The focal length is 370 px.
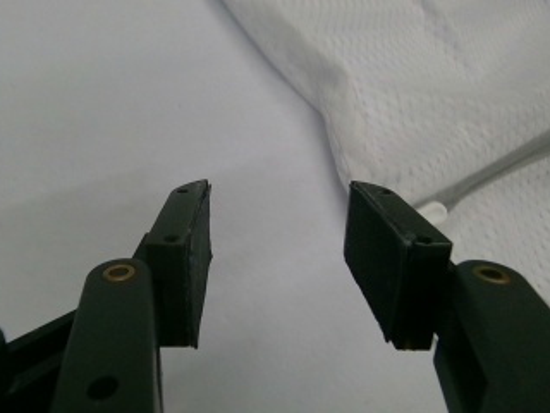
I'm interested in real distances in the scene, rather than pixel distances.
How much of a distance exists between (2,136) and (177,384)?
11.9 cm

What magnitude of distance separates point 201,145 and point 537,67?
24.4 centimetres

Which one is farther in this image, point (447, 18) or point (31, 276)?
point (447, 18)

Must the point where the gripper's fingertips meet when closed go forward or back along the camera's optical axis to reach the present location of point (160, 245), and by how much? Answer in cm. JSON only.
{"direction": "back", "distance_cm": 3.8}

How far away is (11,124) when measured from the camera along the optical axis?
0.470 feet

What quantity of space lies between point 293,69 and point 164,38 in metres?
0.067

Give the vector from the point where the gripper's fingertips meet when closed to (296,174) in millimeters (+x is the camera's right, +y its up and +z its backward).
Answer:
(10, 17, -67)

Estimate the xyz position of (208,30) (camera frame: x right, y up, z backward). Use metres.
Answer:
(-0.035, 0.093, -0.194)

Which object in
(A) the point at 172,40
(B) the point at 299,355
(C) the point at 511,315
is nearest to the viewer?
(C) the point at 511,315

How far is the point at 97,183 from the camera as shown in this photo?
146 millimetres

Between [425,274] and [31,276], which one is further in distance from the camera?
[31,276]

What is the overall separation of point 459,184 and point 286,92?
0.102 m

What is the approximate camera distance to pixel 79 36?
0.168m

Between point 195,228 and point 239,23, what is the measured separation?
158 mm

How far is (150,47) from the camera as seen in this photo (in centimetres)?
17.8

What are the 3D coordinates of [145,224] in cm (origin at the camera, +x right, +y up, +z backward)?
(-5.2, -0.7, -14.6)

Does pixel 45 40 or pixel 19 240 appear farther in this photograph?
pixel 45 40

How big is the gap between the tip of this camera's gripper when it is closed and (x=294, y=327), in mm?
61

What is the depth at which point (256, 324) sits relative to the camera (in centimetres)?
14.6

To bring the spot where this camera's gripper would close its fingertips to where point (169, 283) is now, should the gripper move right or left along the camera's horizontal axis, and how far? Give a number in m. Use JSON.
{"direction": "left", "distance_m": 0.022}

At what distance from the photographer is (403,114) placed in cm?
20.4

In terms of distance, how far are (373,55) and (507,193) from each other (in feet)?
0.352

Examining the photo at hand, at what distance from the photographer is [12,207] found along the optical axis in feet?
0.435

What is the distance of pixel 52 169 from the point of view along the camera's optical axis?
142 mm

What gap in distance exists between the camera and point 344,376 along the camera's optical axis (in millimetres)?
150

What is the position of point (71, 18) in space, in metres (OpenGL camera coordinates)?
(-0.098, 0.090, -0.170)

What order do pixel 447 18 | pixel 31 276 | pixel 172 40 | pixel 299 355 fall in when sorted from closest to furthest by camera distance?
pixel 31 276 → pixel 299 355 → pixel 172 40 → pixel 447 18
